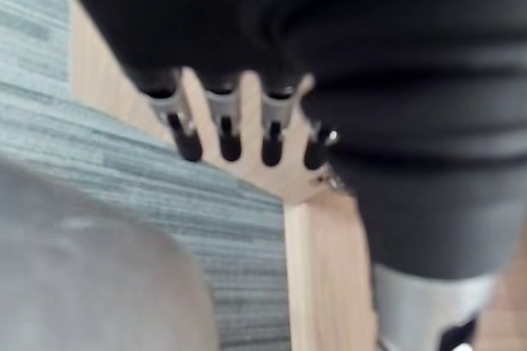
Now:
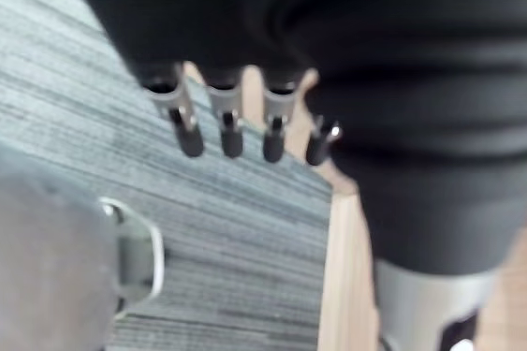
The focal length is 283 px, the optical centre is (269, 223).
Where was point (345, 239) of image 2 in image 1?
[302, 248]
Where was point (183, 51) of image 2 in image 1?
on the gripper
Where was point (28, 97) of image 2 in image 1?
out of view
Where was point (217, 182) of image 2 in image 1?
[161, 216]
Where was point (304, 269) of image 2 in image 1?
[267, 284]
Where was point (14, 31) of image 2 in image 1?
out of view
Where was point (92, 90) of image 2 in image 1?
[3, 145]
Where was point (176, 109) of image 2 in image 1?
on the gripper
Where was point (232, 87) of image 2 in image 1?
on the gripper
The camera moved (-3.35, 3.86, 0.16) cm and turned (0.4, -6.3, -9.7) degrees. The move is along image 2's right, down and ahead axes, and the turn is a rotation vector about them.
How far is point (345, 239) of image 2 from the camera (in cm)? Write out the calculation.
Match in image 1: (302, 248)
Lens distortion: small
Corrected for the turn = (302, 248) rotated by (-0.4, 6.3, 9.7) degrees = (329, 258)
Disparity in y = 258 - 239 = 19 px
Pixels from centre = 258 - 223 = 35 px
Depth = (focal length · move down - pixels from centre · move ahead) / disparity = (283 · 3.86 - 35 · 0.16) / 19 = (1092.38 - 5.6) / 19 = 1086.78 / 19 = 57.2 cm
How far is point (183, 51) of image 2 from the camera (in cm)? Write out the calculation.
Match in image 1: it moves with the camera, so can't triangulate
Depth ≈ 6.3 cm
